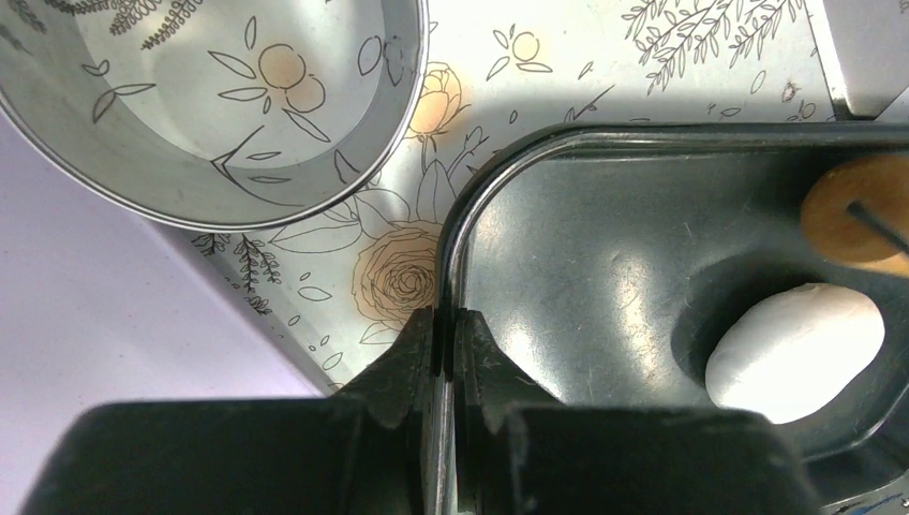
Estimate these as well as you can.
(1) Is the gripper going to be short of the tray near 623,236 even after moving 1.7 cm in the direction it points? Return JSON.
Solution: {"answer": true}
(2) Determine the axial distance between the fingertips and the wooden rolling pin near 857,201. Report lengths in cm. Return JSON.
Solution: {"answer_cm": 4.0}
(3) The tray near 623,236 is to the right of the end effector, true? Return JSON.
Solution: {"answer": true}
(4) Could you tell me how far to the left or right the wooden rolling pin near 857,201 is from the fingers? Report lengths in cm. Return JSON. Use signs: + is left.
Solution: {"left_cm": -14.5}
